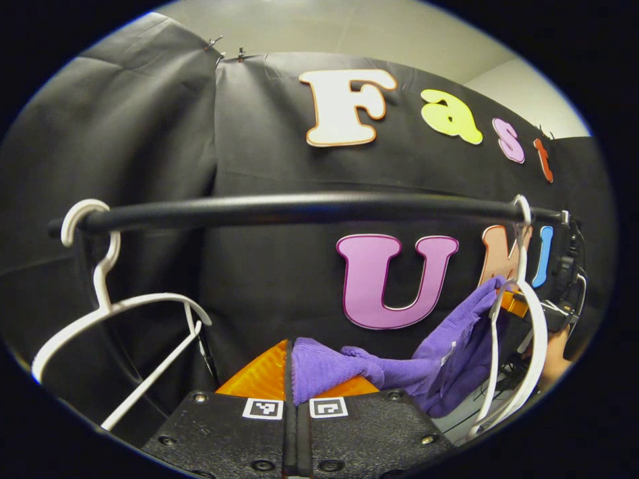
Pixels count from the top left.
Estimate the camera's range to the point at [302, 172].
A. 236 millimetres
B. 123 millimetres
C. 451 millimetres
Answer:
C
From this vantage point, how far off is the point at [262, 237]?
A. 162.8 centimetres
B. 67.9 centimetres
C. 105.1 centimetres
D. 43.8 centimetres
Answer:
D
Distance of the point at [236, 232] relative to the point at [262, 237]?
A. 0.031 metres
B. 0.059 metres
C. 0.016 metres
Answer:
B
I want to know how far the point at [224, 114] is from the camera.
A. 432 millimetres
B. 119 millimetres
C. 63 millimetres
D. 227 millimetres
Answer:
A
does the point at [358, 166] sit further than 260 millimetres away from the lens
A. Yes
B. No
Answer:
A
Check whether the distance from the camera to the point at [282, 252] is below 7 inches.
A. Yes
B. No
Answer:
B
